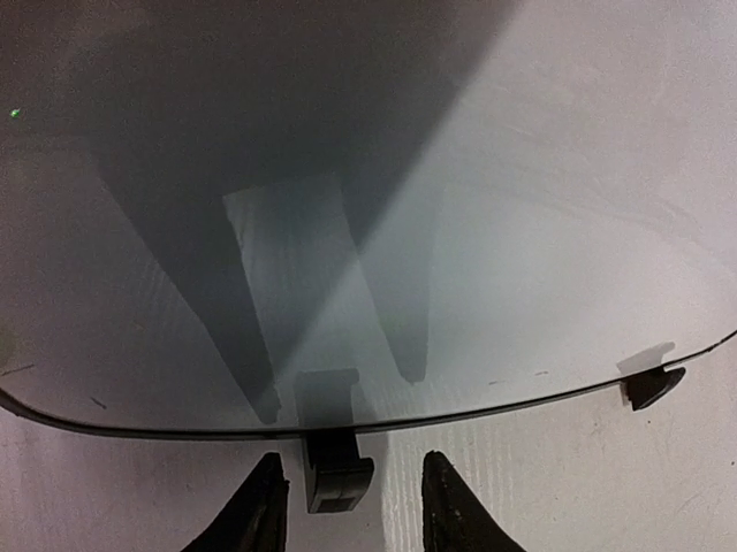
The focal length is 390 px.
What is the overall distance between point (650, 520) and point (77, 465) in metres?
0.267

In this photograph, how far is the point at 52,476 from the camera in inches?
3.16

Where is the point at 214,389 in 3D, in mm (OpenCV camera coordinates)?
(-27, 23, 68)

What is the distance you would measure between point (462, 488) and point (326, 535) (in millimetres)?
56

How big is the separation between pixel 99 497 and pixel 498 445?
5.30 inches

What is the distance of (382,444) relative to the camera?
0.379 ft

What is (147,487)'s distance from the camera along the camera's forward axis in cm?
9.0

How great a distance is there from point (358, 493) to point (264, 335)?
0.058 meters

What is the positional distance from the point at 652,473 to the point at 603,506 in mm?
48

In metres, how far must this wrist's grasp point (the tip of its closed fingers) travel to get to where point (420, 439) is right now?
0.034

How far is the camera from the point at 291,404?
0.079m

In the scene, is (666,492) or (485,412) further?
(666,492)

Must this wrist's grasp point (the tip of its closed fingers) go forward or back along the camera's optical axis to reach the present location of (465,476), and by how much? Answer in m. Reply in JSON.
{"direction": "forward", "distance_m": 0.028}

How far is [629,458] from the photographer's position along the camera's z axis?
0.490ft

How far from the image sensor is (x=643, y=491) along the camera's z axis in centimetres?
14.8

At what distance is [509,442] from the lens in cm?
13.0

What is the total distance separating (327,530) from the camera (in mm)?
103

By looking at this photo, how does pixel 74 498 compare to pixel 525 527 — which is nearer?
pixel 74 498

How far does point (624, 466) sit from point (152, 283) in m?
0.212

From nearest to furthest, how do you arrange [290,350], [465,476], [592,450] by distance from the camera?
1. [290,350]
2. [465,476]
3. [592,450]

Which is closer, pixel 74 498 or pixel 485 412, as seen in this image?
pixel 74 498

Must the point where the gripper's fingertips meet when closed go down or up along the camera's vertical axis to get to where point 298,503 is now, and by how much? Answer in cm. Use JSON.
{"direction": "down", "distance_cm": 1.8}

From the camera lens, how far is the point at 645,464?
6.01 inches

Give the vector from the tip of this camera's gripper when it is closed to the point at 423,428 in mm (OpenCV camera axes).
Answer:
(21, 1, 28)

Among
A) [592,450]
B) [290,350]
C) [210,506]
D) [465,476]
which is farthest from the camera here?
[592,450]

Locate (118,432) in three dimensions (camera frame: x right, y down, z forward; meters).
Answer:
(-0.067, 0.046, 0.088)

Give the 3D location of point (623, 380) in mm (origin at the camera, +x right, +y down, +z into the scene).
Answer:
(130, 55, 157)
